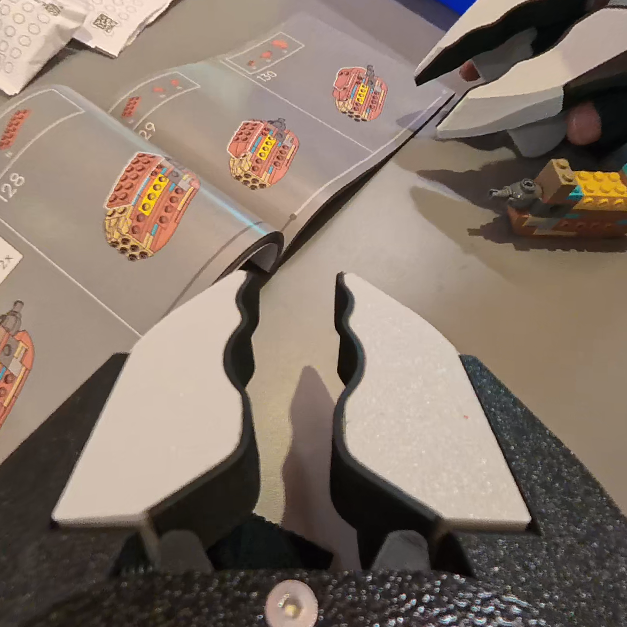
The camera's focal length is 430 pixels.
Q: Need depth of point [472, 214] from the camera. Give it in meters. Leave out the unit.
A: 0.237
Q: Is the model at [584, 205] farther from the camera than point [341, 433], or is it the other way around?
A: model at [584, 205]
Q: Tell me how far into the scene point [552, 335] sits, measured from the camera. Give it in meters. Leave out the unit.
A: 0.205
Q: From where this photo was taken, how far away is point [320, 74], in meters? Leave out the unit.
A: 0.276
Q: At what distance from the camera does point [304, 201] appear, in meters? Leave out the unit.
A: 0.202
Q: camera to point [275, 384] distance pls
Give it in meters. Leave out the unit.
A: 0.173
Q: depth of point [99, 271]
Give it in meters. Leave out the unit.
A: 0.160
Q: How far is the model at [584, 205] located from point [472, 214], in meters? Leave out the unit.
A: 0.050
